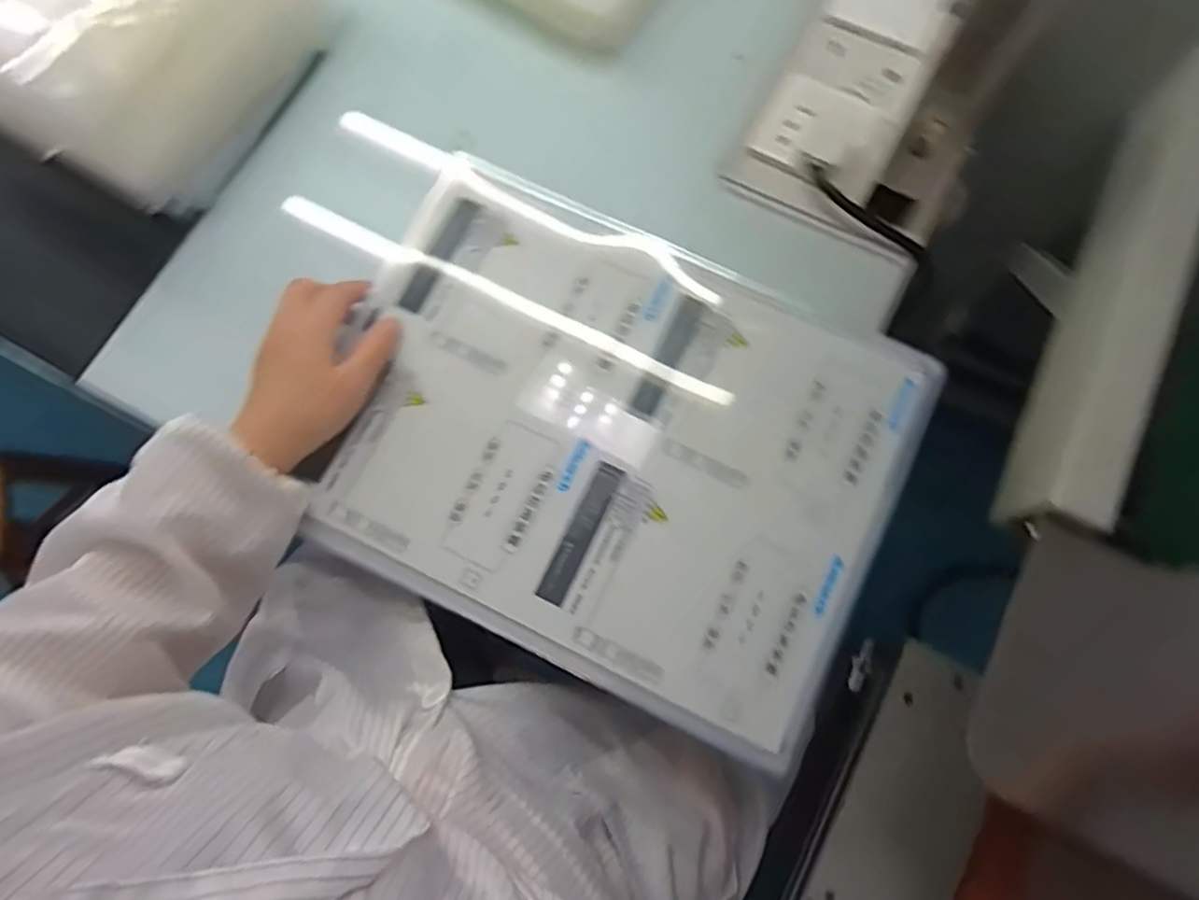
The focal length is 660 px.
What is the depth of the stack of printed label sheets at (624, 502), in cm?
44.4
